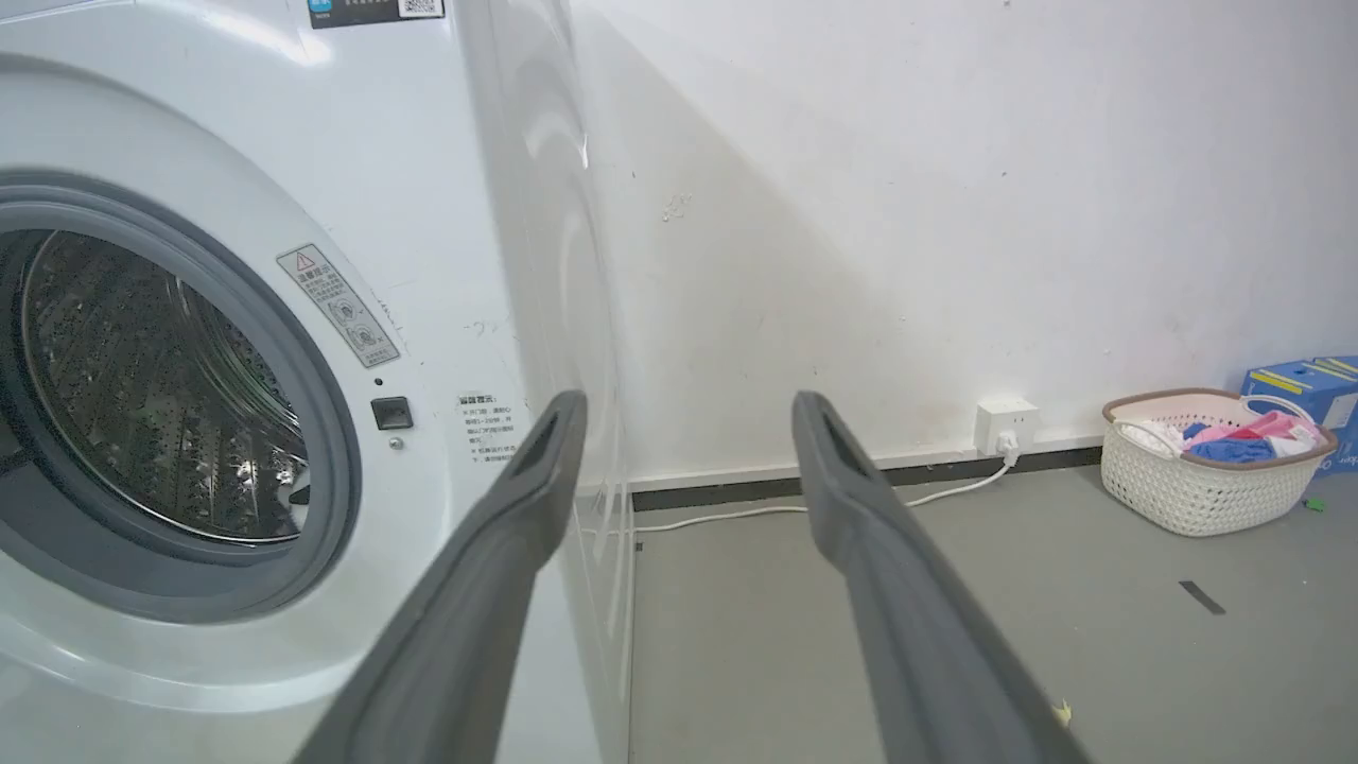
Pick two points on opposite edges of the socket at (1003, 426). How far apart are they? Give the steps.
Actual span ≈ 10.8 cm
Edges: (975, 426), (1038, 426)
Span in pixels = 1038 - 975 = 63 px
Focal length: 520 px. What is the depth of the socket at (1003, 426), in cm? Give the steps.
Distance from the camera = focal length × actual span / span in pixels = 520 × 10.8 / 63 = 89.1 cm
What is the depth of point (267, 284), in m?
0.307
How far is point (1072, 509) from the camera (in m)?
0.878
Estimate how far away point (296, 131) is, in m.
0.257
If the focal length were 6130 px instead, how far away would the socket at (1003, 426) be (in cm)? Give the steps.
Distance from the camera = focal length × actual span / span in pixels = 6130 × 10.8 / 63 = 1050.9 cm
